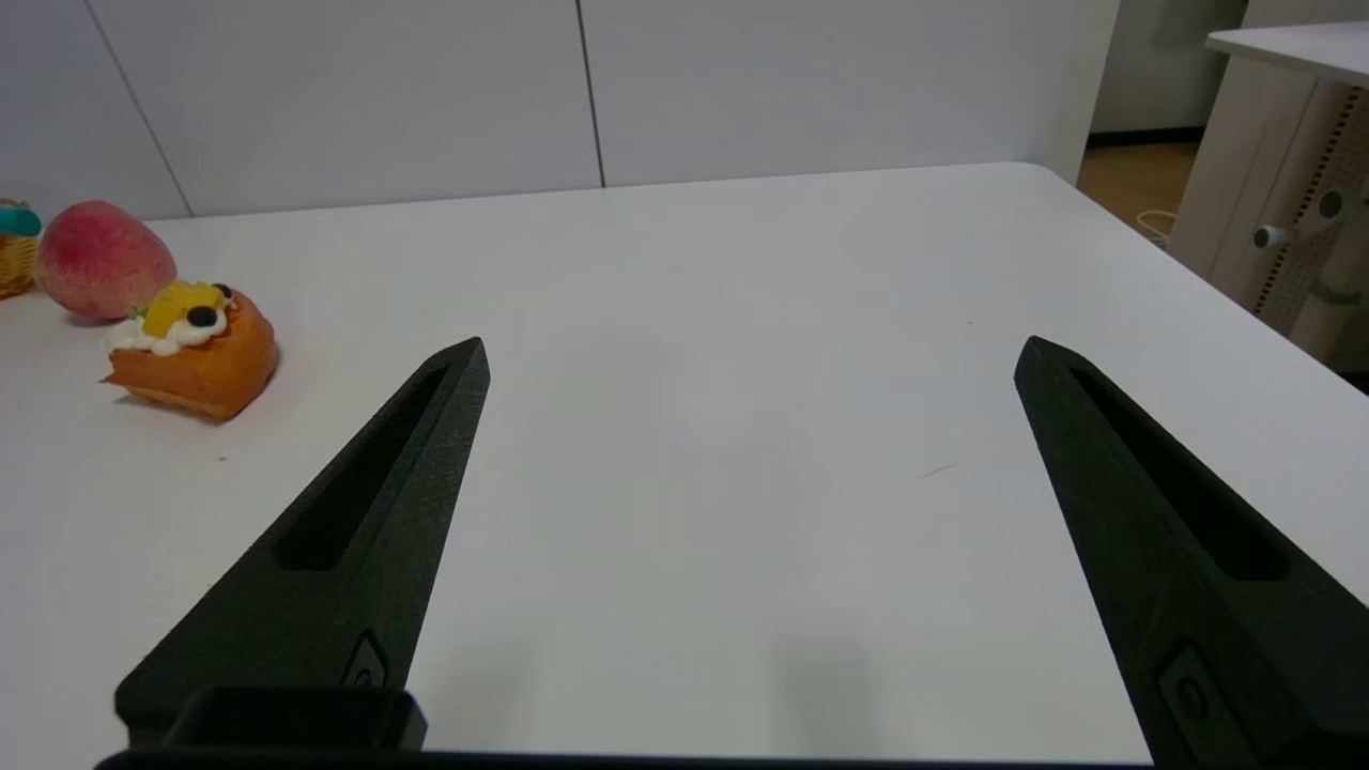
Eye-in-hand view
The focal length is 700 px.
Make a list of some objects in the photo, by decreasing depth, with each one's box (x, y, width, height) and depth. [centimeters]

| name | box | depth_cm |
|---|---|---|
| teal plastic object | [0, 204, 42, 33] | 52.6 |
| yellow wicker basket | [0, 198, 39, 101] | 52.5 |
| red peach | [34, 201, 144, 119] | 44.8 |
| orange pastry toy | [104, 281, 175, 139] | 35.8 |

